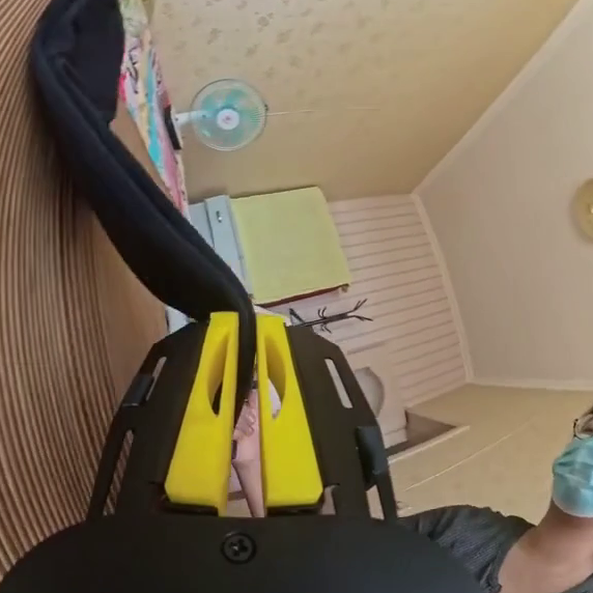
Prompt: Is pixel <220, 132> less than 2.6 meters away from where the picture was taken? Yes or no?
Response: Yes

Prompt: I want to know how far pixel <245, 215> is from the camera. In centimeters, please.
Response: 257.7 centimeters

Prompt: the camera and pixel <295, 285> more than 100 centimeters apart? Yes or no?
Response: Yes

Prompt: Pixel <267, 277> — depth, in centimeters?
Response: 253.0 centimeters

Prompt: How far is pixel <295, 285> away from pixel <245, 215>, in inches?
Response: 30.9 inches

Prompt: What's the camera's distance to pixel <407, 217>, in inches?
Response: 134.6 inches

